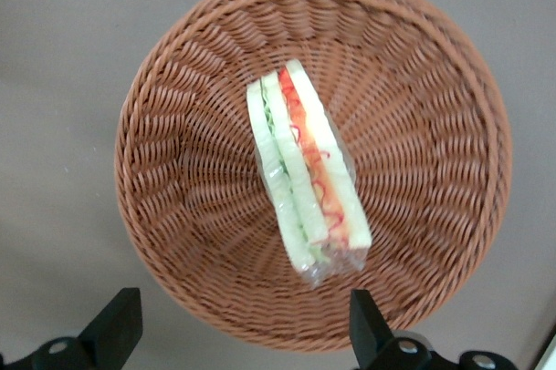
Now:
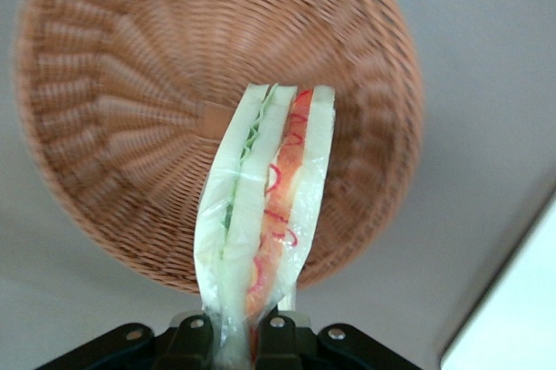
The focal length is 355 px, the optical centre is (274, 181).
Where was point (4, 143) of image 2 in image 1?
[72, 201]
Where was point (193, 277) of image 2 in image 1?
[275, 331]
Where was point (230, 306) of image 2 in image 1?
moved
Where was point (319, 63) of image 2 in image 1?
[398, 120]
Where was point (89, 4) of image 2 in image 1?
[193, 70]
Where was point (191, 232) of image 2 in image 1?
[266, 285]
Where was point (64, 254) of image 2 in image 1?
hidden
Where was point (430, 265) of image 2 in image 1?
[499, 307]
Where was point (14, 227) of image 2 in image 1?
[69, 288]
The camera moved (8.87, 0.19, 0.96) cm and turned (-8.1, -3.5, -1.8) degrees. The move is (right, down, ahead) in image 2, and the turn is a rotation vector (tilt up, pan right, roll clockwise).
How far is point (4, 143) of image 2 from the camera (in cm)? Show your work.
Match in image 1: (72, 201)
Lens distortion: small
Without the rotation = (72, 201) rotated by (8.1, 3.5, 1.8) degrees = (99, 145)
Parallax in x = 99 − 4 = 95 px
Pixels from centre = 99 − 274 = -175 px
Depth = (focal length × move right − pixels from centre × move ahead) ÷ parallax = (355 × 8.87 − (-175) × 0.96) ÷ 95 = (3148.85 − (-168)) ÷ 95 = 3316.85 ÷ 95 = 34.9 cm
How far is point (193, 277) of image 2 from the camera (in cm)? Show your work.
Match in image 1: (275, 331)
Lens distortion: small
Without the rotation = (275, 331) rotated by (8.1, 3.5, 1.8) degrees = (292, 275)
Parallax in x = 292 − 193 = 99 px
Pixels from centre = 292 − 274 = 18 px
Depth = (focal length × move right − pixels from centre × move ahead) ÷ parallax = (355 × 8.87 − 18 × 0.96) ÷ 99 = (3148.85 − 17.28) ÷ 99 = 3131.57 ÷ 99 = 31.6 cm
